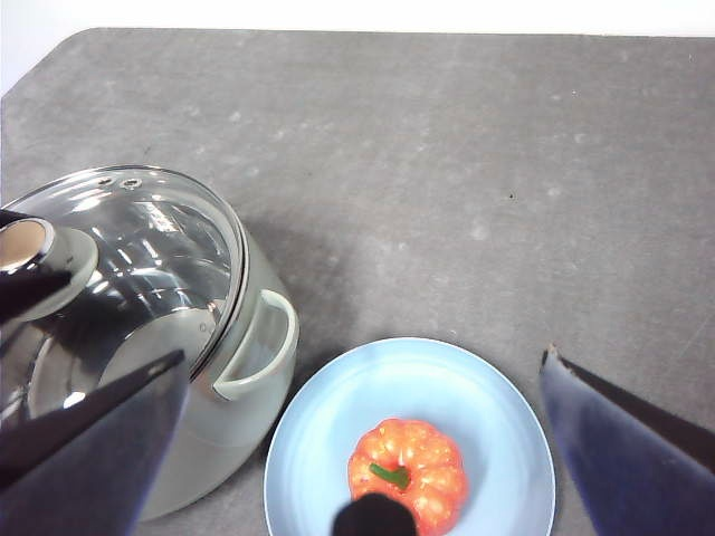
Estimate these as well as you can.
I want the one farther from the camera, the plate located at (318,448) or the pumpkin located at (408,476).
The plate is further.

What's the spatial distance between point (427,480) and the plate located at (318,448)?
107 millimetres or so.

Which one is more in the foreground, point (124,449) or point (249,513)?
Point (124,449).

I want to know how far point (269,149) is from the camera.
616 millimetres.

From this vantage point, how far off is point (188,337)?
Looks like 458 millimetres.

